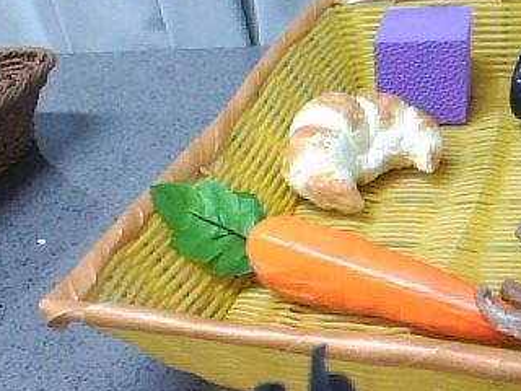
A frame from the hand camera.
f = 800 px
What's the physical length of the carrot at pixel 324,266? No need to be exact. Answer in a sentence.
The span of the carrot at pixel 324,266 along its longest direction is 12 cm.

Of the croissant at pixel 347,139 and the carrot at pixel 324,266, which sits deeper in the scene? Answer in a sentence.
Between the croissant at pixel 347,139 and the carrot at pixel 324,266, the object deeper in the scene is the croissant.

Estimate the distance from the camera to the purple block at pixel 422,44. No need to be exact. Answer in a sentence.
Measured from the camera, the purple block at pixel 422,44 is 51 cm away.

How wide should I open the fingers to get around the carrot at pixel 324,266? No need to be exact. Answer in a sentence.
Width-wise, the carrot at pixel 324,266 comes in at 3 cm.

